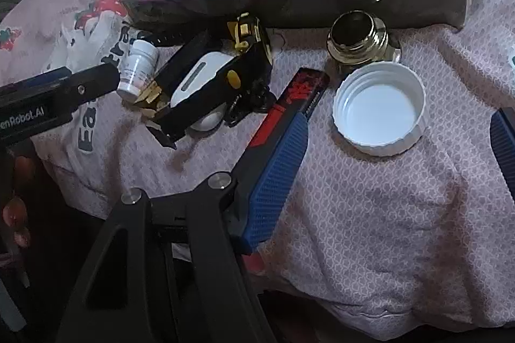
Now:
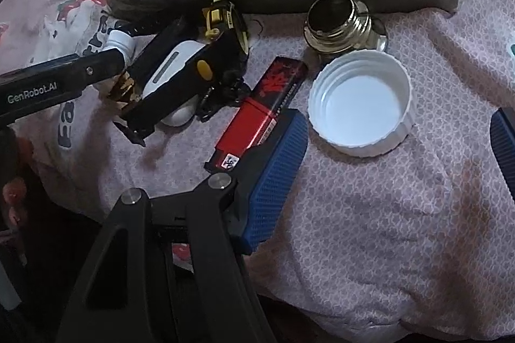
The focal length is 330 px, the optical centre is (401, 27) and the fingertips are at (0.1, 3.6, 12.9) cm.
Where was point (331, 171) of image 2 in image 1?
[353, 169]
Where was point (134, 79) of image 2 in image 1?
[161, 87]
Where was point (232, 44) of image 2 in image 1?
[259, 56]
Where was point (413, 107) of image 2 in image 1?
[426, 113]
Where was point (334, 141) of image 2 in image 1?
[357, 142]
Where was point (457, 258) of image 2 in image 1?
[466, 245]
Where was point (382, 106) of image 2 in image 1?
[399, 111]
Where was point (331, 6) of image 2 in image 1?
[350, 22]
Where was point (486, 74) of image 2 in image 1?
[490, 83]
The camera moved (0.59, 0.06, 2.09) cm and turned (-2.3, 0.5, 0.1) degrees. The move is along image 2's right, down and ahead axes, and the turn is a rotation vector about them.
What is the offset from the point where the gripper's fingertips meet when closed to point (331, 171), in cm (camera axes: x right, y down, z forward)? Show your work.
In image 1: (353, 169)
Lens distortion: too large to triangulate
Depth by eye ≈ 13.7 cm
Right of the camera ≈ -3.2 cm
Down from the camera ≈ 6.5 cm
Offset = (right, down, depth) − fingertips = (-3.2, 6.5, 13.7) − (0.1, 3.6, 12.9) = (-3.3, 2.9, 0.8) cm
If I closed now, would that point be between the fingertips? no
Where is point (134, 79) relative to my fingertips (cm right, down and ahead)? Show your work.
In image 1: (161, 87)
Lens distortion: too large to triangulate
Depth by eye ≈ 16.4 cm
Right of the camera ≈ -17.8 cm
Down from the camera ≈ 3.4 cm
Offset = (right, down, depth) − fingertips = (-17.8, 3.4, 16.4) − (0.1, 3.6, 12.9) = (-17.9, -0.2, 3.5) cm
If I closed now, would that point be between the fingertips? no
